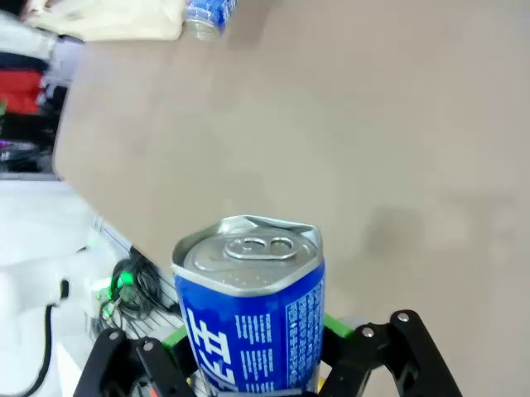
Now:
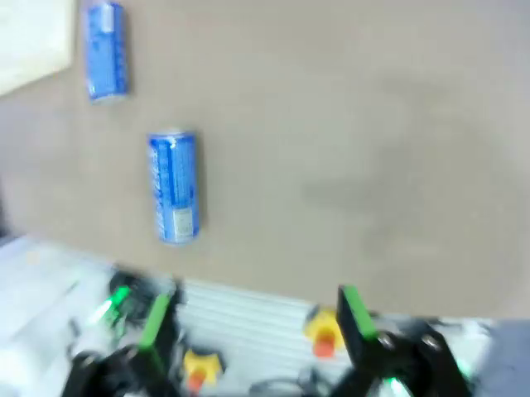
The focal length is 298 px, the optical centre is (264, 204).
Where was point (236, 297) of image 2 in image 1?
hidden
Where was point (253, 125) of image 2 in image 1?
[328, 169]
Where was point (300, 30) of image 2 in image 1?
[408, 90]
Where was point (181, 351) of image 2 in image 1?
hidden
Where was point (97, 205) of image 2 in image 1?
[139, 184]
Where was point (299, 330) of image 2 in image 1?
hidden
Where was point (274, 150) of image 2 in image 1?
[340, 201]
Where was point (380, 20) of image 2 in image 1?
[487, 108]
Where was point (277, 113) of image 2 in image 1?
[356, 166]
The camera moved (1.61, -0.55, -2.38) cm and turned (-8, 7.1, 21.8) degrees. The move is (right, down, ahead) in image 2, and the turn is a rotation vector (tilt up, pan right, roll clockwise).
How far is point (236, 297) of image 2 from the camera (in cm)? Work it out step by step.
Match in image 1: hidden, so can't triangulate
Depth by eye: about 58.4 cm
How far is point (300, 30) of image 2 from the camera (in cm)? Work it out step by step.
Match in image 1: (408, 90)
Lens distortion: too large to triangulate
Depth by eye: about 27.6 cm
